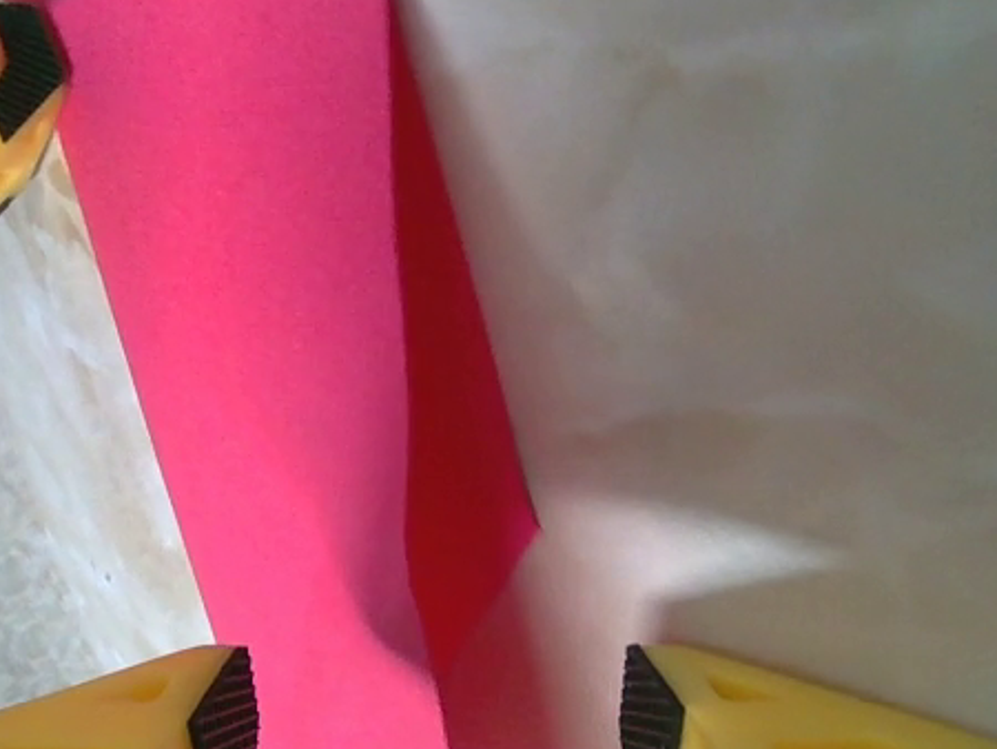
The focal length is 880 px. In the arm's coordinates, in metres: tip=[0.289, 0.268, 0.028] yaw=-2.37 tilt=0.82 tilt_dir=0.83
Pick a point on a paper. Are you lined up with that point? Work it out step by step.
Paper: pixel (258, 262)
Going straight down, the gripper lands at: (549, 603)
Error right in the image ≈ -0.052 m
Error up in the image ≈ 0.030 m
Image right, in the arm's axes = (cos(yaw), sin(yaw)) = (cos(-2.37), sin(-2.37)) = (-0.717, -0.697)
Image up, in the arm's axes = (-sin(yaw), cos(yaw)) = (0.697, -0.717)
Move = error right × image right + error up × image up = -0.052 × (-0.717, -0.697) + 0.030 × (0.697, -0.717) = (0.058, 0.015) m
New position = tip + move = (0.289, 0.268) + (0.058, 0.015) = (0.347, 0.283) m
Length of the move = √(0.058² + 0.015²) = 0.060 m
Lined up (within 0.02 m)? 0.060 ≥ 0.02, so no
